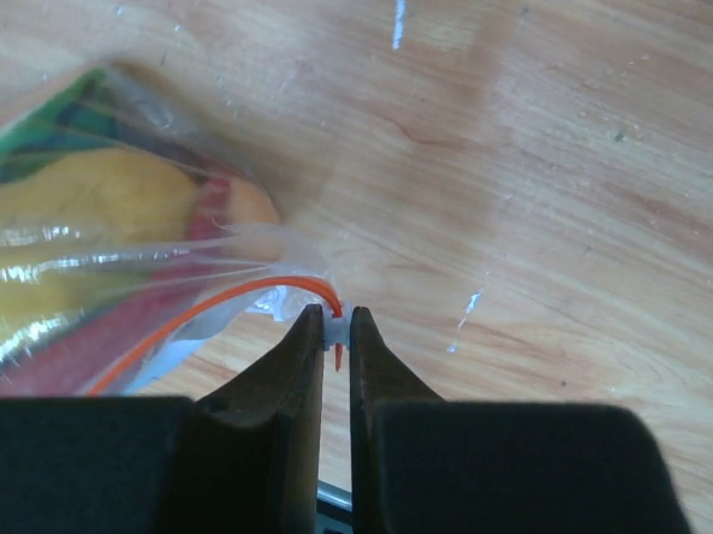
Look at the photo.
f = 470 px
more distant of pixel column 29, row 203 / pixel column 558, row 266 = pixel column 558, row 266
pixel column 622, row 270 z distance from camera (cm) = 22.5
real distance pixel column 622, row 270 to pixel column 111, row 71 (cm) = 27.0
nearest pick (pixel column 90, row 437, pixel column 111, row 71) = pixel column 90, row 437
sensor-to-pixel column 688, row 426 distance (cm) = 25.7
